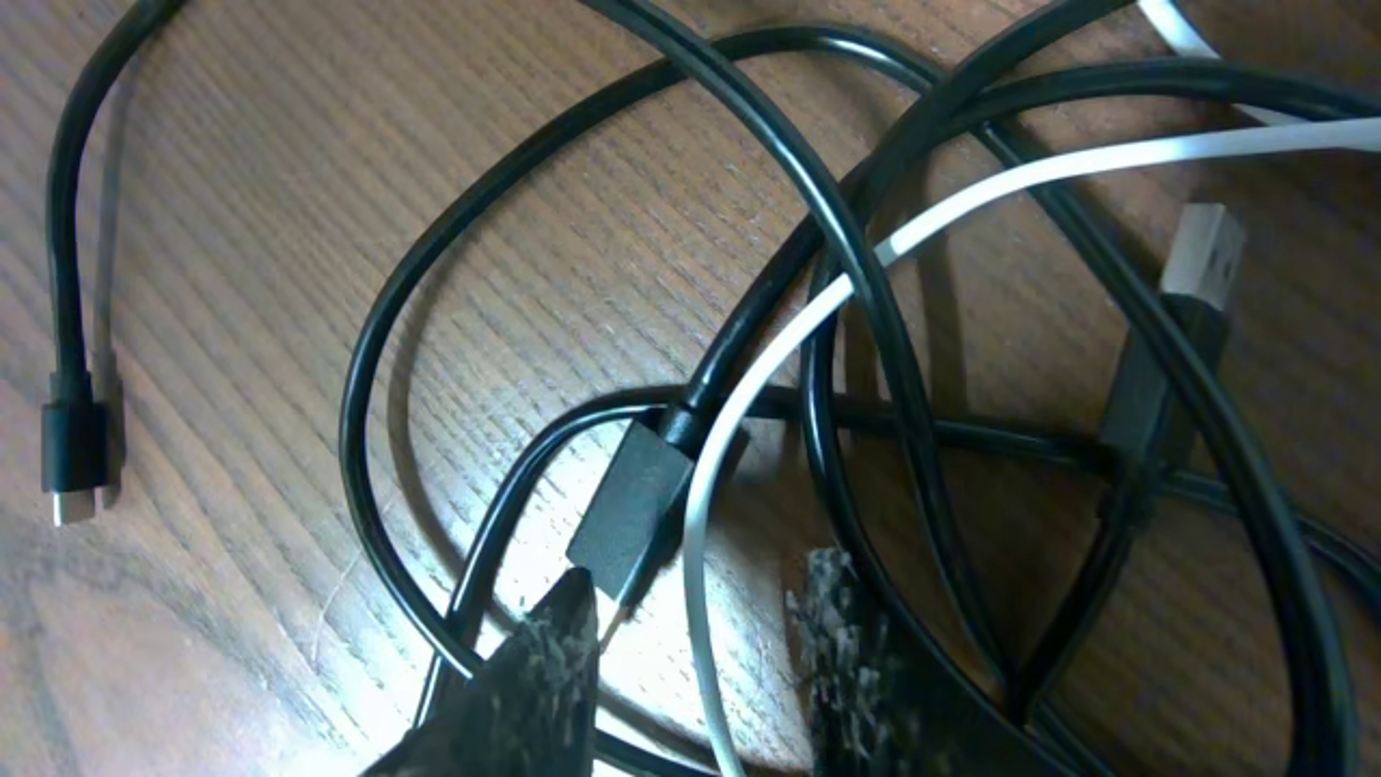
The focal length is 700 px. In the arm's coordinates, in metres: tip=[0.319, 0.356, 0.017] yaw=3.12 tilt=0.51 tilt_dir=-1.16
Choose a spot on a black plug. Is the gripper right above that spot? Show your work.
Black plug: at (74, 413)
Going straight down, the gripper lands at: (710, 605)
Gap right in the image ≈ -0.134 m
Gap up in the image ≈ 0.030 m
Image right, in the arm's axes = (cos(yaw), sin(yaw)) = (cos(3.12), sin(3.12)) = (-1.000, 0.022)
Image up, in the arm's axes = (-sin(yaw), cos(yaw)) = (-0.022, -1.000)
Move = gap right * image right + gap up * image up = -0.134 * (-1.000, 0.022) + 0.030 * (-0.022, -1.000) = (0.133, -0.033) m
New position = tip + move = (0.319, 0.356) + (0.133, -0.033) = (0.452, 0.323) m
Length of the move = sqrt(0.133^2 + (-0.033)^2) = 0.137 m
Lined up (within 0.02 m)? 0.137 >= 0.02, so no
